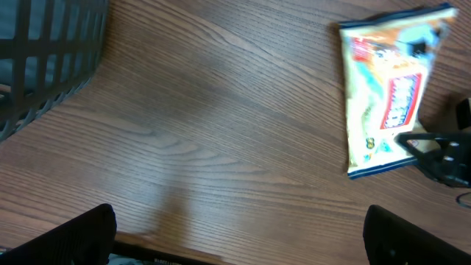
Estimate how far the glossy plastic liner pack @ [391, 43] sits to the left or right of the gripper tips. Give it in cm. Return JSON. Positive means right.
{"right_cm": 22}

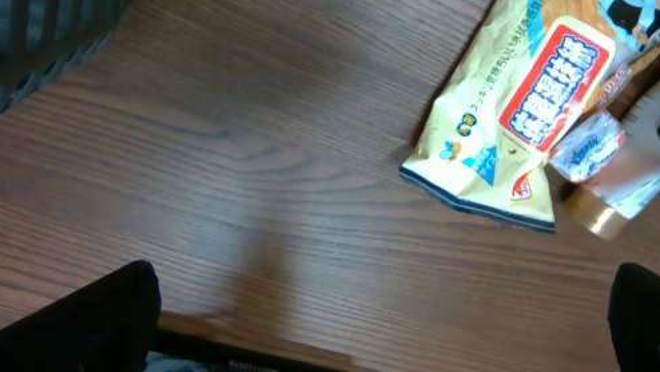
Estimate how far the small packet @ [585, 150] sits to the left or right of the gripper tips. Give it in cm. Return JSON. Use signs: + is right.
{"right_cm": 16}

